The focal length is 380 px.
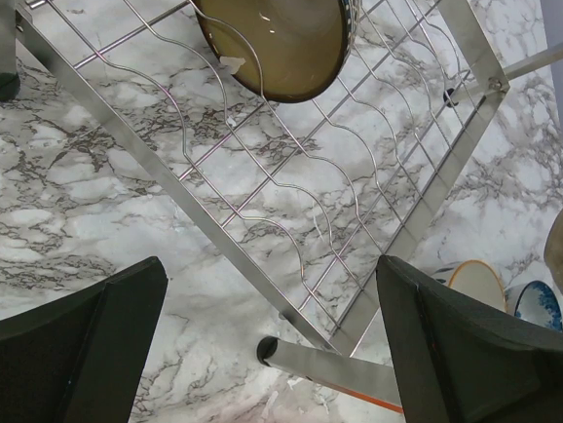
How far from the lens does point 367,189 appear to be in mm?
389

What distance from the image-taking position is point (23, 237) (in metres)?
0.230

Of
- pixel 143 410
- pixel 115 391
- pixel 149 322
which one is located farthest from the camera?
pixel 143 410

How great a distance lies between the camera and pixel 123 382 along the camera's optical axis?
110mm

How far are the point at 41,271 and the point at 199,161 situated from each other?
128 millimetres

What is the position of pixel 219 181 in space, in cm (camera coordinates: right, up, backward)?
(-4.9, 2.3, -30.3)

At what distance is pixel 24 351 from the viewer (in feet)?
0.229

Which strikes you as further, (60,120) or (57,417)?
(60,120)

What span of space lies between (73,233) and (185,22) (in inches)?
7.13

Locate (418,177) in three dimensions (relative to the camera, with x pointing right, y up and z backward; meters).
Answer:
(0.157, 0.038, -0.433)

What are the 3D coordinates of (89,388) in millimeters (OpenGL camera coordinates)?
(-46, -43, -92)

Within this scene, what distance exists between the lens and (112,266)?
25.5 centimetres

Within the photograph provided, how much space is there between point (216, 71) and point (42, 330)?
0.271 meters

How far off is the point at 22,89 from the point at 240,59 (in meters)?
0.140

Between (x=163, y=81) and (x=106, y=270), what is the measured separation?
14.3 cm

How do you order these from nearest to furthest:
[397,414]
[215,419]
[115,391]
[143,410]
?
[115,391] → [143,410] → [215,419] → [397,414]

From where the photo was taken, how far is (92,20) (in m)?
0.264

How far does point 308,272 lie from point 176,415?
15.1cm

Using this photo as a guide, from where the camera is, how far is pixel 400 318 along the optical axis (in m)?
0.118

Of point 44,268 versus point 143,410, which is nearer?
point 44,268

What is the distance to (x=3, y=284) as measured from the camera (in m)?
0.223

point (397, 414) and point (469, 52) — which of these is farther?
point (469, 52)

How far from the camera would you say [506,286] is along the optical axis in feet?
1.676
